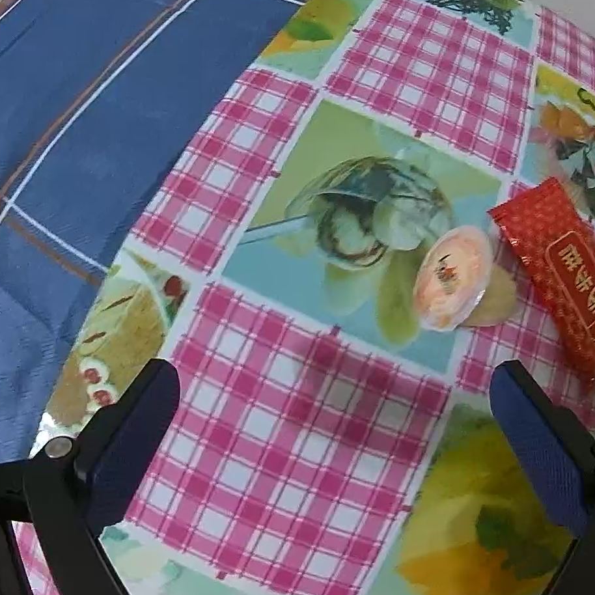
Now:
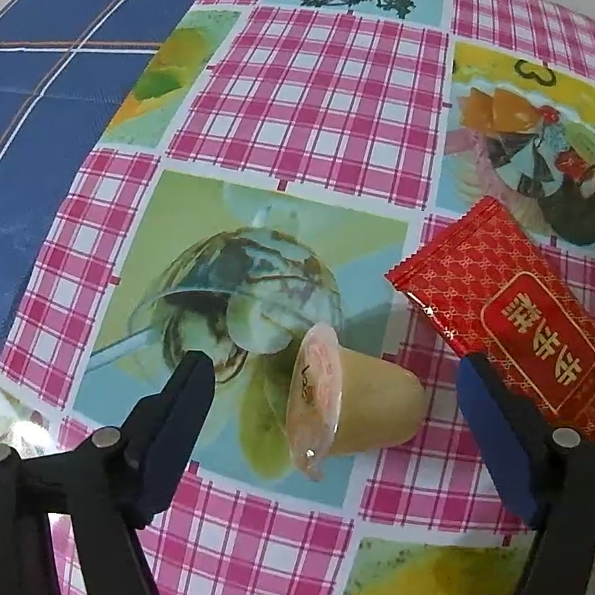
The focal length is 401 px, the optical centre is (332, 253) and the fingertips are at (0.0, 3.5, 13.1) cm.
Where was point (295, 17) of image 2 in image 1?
[422, 10]
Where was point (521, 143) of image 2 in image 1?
[576, 147]
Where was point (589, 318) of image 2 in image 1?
out of view
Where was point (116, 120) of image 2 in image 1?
[271, 49]
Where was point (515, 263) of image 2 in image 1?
[568, 224]
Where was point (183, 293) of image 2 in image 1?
[339, 194]
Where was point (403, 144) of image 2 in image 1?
[501, 128]
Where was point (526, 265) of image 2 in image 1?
[575, 227]
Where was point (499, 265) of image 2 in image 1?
[559, 223]
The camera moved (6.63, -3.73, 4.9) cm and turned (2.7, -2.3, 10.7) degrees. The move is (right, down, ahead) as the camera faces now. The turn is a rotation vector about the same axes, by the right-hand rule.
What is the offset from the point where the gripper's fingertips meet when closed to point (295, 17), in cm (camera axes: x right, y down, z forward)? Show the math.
In image 1: (422, 10)
Lens distortion: too large to triangulate
Depth by eye ≈ 21.3 cm
Right of the camera ≈ -2.2 cm
Down from the camera ≈ -14.4 cm
From the fingertips = (right, down, depth) - fingertips = (-2.2, -14.4, 21.3) - (0.0, 3.5, 13.1) = (-2.2, -17.9, 8.2) cm
Between the fingers? no
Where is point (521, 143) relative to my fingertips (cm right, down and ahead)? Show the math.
In image 1: (576, 147)
Lens distortion: too large to triangulate
Depth by eye ≈ 17.8 cm
Right of the camera ≈ 9.4 cm
Down from the camera ≈ -5.5 cm
From the fingertips = (right, down, depth) - fingertips = (9.4, -5.5, 17.8) - (0.0, 3.5, 13.1) = (9.4, -9.0, 4.7) cm
Between the fingers? no
